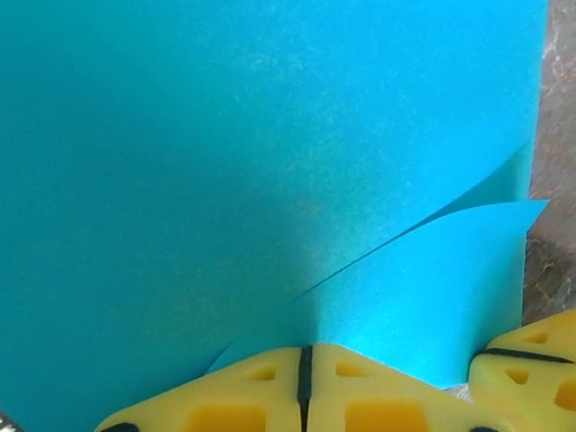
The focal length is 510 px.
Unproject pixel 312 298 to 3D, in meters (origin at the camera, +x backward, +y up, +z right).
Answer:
(-0.087, -0.014, 0.004)

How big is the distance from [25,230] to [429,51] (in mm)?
58

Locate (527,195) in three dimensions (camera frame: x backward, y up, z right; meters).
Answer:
(-0.107, 0.004, 0.051)

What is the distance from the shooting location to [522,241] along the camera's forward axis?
0.12m

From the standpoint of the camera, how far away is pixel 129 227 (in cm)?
6.3

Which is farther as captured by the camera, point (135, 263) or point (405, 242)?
point (405, 242)

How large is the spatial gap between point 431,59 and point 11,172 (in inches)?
2.24

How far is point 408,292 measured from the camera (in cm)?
10.1

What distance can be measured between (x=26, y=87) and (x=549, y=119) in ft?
0.31

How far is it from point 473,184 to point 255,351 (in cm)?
5.0

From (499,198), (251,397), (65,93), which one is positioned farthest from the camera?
(499,198)

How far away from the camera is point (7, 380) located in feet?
0.21

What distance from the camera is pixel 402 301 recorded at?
102 millimetres

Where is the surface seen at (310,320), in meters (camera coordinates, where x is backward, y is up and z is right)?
(-0.090, -0.018, 0.004)

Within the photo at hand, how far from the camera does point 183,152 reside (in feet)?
0.20

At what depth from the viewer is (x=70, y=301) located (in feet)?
0.21

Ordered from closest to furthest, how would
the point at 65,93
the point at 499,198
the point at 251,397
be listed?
the point at 65,93, the point at 251,397, the point at 499,198

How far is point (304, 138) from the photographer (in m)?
0.07

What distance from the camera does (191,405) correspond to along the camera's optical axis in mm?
72

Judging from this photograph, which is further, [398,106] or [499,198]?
[499,198]

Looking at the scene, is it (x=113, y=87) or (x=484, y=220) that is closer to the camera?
(x=113, y=87)

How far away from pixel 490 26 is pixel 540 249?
0.07 meters
